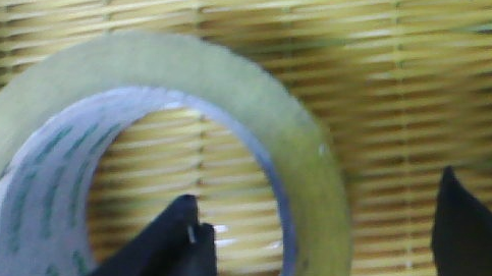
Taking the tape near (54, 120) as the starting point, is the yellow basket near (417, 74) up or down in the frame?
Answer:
up
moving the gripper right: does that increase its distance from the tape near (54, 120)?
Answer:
Yes.
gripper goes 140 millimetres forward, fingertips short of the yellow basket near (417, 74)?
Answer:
No.
